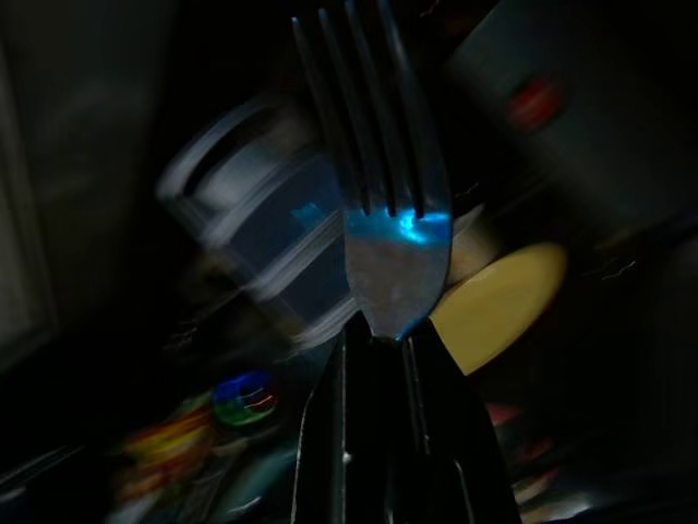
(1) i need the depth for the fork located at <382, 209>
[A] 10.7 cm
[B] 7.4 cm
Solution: A
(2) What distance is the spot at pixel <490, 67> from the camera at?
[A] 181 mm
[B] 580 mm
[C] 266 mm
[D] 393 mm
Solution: D
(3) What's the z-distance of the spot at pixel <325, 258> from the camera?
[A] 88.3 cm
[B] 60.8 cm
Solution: B
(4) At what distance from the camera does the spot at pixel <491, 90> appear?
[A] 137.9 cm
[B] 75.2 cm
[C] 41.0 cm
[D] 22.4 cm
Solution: C
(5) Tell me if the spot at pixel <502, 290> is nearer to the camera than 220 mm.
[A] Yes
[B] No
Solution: B
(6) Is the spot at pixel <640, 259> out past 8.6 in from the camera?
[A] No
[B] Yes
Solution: B
